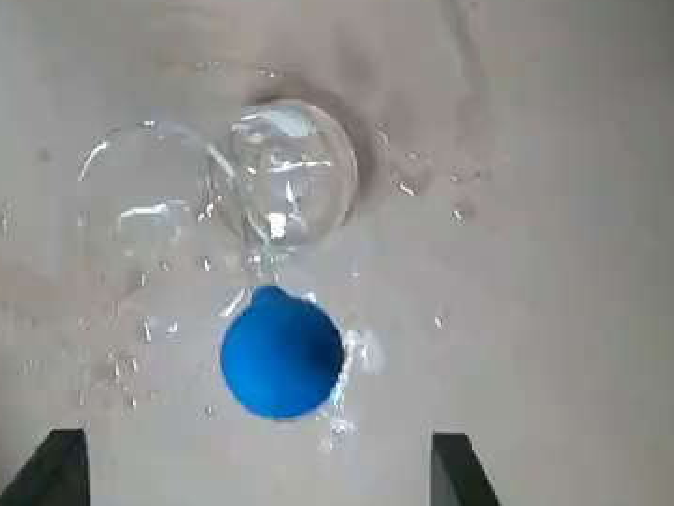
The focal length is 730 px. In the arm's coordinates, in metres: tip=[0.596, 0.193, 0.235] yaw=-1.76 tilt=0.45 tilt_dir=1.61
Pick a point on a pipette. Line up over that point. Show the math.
Pipette: pixel (282, 351)
Where the gripper would land: (329, 383)
Error right in the image ~ -0.012 m
Error up in the image ~ 0.008 m
Image right, in the arm's axes = (cos(yaw), sin(yaw)) = (cos(-1.76), sin(-1.76)) = (-0.188, -0.982)
Image up, in the arm's axes = (-sin(yaw), cos(yaw)) = (0.982, -0.188)
Move = error right * image right + error up * image up = -0.012 * (-0.188, -0.982) + 0.008 * (0.982, -0.188) = (0.010, 0.010) m
New position = tip + move = (0.596, 0.193) + (0.010, 0.010) = (0.606, 0.203) m
Length of the move = sqrt(0.010**2 + 0.010**2) = 0.014 m
Lined up before moving (within 0.02 m)? 0.014 < 0.02, so yes
